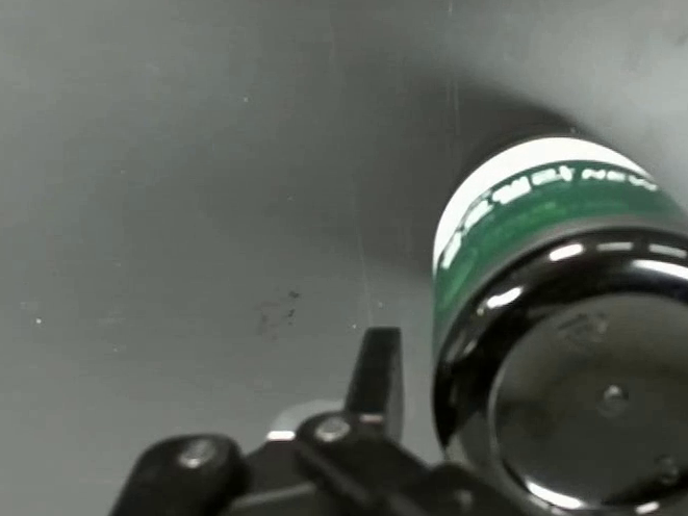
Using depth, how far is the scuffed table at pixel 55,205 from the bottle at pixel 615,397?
~7.4 in
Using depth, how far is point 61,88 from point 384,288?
~4.4 in
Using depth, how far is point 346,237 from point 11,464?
~5.8 in
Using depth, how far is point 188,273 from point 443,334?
~5.5 in
